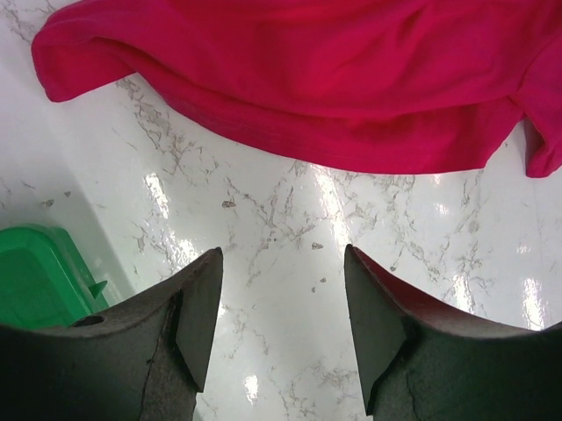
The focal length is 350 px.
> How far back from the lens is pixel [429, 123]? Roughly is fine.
Somewhere near 29 centimetres.
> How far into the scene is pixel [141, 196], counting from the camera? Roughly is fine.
Roughly 25 centimetres.
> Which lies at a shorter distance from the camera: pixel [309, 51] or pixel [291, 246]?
The nearer one is pixel [309, 51].
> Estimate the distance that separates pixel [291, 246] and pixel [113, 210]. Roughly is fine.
14 centimetres or so.
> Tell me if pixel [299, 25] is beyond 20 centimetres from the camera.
yes
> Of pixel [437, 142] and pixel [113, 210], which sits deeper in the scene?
Pixel [437, 142] is more distant.
